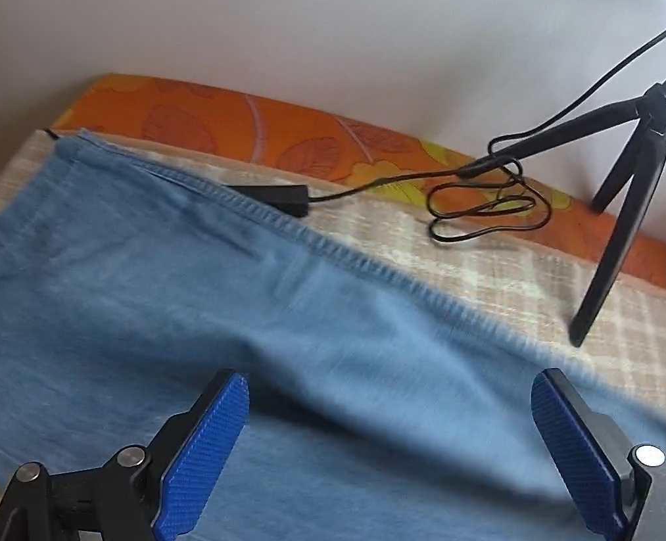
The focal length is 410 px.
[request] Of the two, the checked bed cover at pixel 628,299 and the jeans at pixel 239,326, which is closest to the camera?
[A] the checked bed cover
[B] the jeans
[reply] B
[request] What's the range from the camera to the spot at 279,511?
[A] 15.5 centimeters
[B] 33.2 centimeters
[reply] A
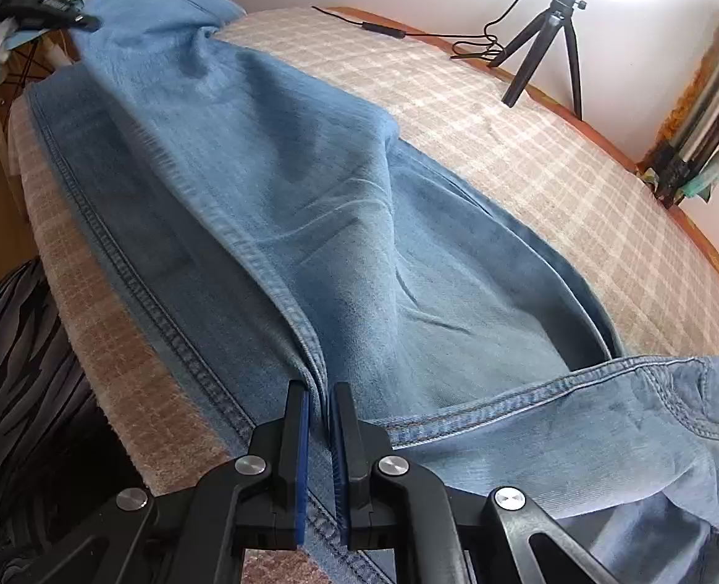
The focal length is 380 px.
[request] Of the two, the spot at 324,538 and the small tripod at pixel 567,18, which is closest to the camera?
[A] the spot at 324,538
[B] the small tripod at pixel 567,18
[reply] A
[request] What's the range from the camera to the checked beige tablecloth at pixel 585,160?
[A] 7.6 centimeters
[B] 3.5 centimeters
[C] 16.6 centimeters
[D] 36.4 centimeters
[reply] D
